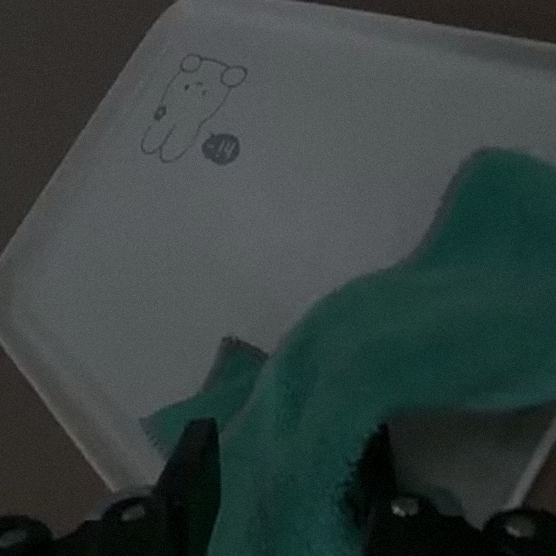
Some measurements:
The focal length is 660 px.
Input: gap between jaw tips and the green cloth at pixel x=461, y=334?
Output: approx. 4.9 centimetres
